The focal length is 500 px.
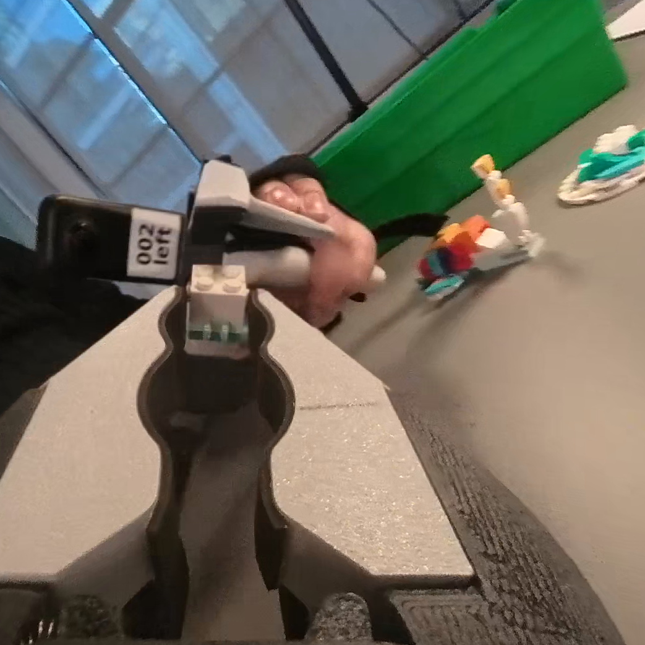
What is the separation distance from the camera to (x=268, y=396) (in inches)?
4.12

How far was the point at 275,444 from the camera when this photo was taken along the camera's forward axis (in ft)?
0.275

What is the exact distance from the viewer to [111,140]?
308.4cm

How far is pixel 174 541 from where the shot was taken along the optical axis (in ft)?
0.938

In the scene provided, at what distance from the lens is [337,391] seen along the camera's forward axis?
0.097 m

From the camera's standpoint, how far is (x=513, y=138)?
449 mm

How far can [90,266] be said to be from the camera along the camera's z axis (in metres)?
0.261

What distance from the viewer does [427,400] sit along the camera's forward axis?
254mm
